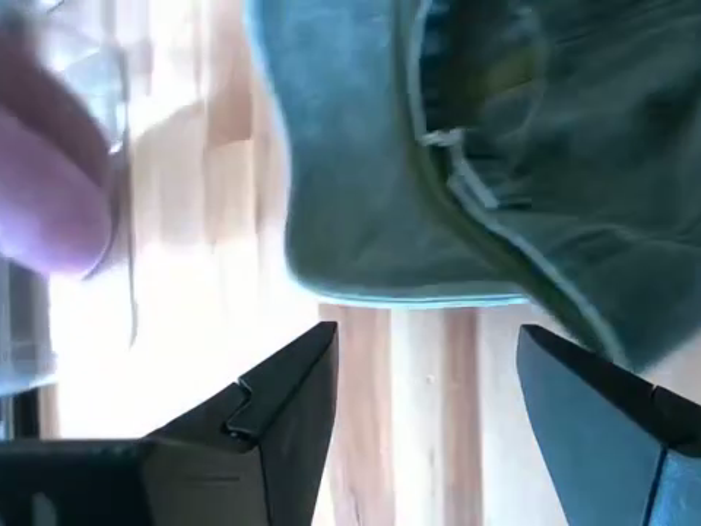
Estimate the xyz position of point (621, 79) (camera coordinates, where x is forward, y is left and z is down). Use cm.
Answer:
(15.1, -9.1, -6.2)

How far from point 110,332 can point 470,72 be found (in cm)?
31.2

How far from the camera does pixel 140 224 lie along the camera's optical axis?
1.098ft

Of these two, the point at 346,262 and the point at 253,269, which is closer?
the point at 346,262

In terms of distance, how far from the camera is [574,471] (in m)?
0.077

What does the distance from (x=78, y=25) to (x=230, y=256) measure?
0.775 ft

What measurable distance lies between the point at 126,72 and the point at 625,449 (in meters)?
0.372

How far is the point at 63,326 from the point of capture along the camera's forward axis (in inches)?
15.61

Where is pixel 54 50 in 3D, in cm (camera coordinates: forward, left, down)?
(38.4, 22.6, -16.3)

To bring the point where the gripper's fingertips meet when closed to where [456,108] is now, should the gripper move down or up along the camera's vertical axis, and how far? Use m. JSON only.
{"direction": "up", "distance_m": 0.078}

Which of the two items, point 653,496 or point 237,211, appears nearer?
point 653,496

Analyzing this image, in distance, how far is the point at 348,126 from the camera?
204 millimetres

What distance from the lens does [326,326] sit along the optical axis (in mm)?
104

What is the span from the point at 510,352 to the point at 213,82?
22.9 cm

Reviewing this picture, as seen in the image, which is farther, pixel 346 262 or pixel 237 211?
pixel 237 211

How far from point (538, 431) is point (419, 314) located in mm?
122

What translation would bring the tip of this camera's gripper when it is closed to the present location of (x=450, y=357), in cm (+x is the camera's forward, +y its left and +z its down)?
(9.6, -2.4, 2.1)

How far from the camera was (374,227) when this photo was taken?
0.194m

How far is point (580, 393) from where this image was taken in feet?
0.246

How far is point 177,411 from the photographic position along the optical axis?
0.318 meters

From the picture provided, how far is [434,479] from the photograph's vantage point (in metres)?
0.210

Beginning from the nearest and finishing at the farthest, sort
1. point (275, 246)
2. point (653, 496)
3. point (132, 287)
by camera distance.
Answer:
point (653, 496) → point (275, 246) → point (132, 287)

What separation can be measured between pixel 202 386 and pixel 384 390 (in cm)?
13.4

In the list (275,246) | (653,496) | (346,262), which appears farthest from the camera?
(275,246)

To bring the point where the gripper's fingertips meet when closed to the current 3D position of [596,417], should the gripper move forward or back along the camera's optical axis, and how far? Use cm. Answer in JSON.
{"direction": "back", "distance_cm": 3.7}

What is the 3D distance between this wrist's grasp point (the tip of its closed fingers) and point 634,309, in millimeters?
72

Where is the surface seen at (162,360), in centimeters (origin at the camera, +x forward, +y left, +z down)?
(32.5, 12.3, 6.4)
